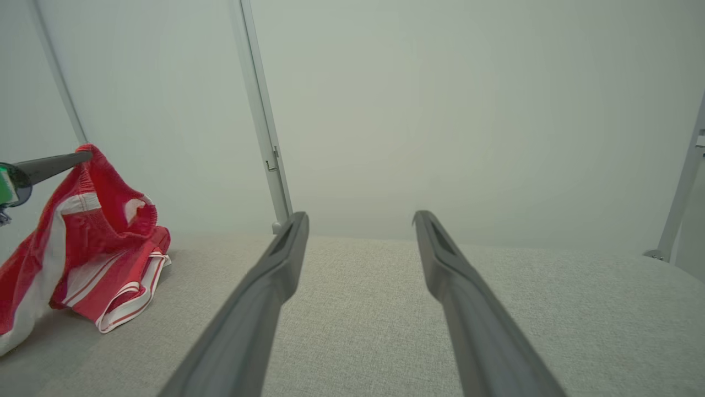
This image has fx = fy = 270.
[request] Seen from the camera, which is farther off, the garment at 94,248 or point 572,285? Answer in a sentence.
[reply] The garment at 94,248 is further away.
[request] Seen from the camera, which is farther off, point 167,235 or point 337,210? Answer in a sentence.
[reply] Point 337,210 is further away.
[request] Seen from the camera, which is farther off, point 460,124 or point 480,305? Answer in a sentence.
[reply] Point 460,124 is further away.
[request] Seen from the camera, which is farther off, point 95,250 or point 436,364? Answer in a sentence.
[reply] Point 95,250 is further away.
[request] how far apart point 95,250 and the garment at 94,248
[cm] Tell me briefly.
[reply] roughly 0.3 centimetres
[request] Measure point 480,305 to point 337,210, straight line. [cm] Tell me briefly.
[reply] Around 71.1 centimetres, point to point.
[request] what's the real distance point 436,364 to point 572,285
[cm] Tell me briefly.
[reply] Around 19.4 centimetres.
